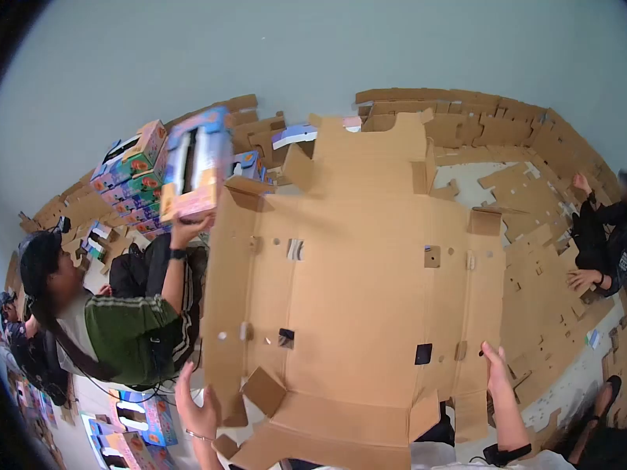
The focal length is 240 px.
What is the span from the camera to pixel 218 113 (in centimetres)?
74.4

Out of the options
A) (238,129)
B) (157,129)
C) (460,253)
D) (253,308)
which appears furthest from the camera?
(238,129)

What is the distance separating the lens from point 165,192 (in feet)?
2.382

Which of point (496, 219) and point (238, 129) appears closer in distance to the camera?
point (496, 219)

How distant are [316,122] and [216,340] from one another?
53.7 centimetres

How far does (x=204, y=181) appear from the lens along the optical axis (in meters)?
0.690

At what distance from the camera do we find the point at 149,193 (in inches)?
37.07

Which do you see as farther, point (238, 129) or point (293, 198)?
point (238, 129)

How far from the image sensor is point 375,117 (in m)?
1.177

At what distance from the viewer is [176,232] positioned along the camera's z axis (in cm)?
70.6

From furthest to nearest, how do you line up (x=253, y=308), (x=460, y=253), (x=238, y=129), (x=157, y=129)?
(x=238, y=129)
(x=157, y=129)
(x=253, y=308)
(x=460, y=253)

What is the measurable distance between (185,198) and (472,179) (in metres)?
1.429

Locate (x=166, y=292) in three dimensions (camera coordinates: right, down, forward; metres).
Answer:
(-0.506, 0.195, 0.692)

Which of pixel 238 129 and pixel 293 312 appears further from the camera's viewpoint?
pixel 238 129

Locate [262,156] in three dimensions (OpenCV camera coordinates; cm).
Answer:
(-29.7, -44.0, 129.0)

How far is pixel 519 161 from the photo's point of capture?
124.7 centimetres

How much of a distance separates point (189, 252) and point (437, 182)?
4.195 feet

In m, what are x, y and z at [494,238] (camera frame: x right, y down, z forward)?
(0.364, 0.009, 0.387)

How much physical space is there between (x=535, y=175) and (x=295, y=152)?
182.4 centimetres

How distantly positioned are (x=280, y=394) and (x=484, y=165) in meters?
1.671

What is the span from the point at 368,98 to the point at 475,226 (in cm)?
99.1

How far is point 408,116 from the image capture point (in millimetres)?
467

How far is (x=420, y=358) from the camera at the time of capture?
1.142ft
